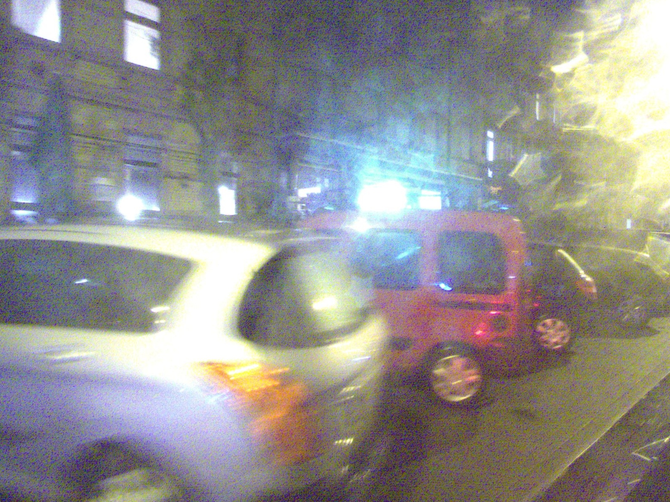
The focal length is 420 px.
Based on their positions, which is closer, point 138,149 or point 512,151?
point 138,149

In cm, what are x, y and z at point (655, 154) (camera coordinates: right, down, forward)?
(3530, -1031, 4861)

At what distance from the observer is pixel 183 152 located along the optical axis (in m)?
10.7

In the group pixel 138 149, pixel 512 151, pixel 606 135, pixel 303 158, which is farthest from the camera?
pixel 606 135

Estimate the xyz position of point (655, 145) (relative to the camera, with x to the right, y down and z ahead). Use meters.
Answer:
(34.67, -11.04, 47.71)

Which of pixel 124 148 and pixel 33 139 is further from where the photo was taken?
pixel 124 148

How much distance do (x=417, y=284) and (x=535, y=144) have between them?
26959 mm

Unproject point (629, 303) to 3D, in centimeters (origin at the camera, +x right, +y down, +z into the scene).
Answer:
(524, 90, 786)

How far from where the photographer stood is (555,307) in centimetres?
594

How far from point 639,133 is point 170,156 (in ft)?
157

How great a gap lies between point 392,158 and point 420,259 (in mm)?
13922

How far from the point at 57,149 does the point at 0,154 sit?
2.37m

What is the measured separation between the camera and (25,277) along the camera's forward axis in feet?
6.68

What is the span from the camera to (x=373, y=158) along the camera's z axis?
16757mm

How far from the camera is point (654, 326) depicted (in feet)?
26.1

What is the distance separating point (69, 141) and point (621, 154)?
44219 millimetres

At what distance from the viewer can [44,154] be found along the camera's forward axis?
7612 millimetres

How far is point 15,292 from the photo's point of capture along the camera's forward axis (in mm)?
2109

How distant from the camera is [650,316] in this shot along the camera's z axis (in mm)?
7819

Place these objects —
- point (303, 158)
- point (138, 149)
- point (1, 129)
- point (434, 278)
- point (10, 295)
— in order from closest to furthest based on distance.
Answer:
point (10, 295) < point (434, 278) < point (1, 129) < point (138, 149) < point (303, 158)

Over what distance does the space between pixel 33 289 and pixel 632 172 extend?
162 feet

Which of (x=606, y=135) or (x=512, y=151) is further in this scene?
(x=606, y=135)

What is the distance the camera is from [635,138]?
1705 inches
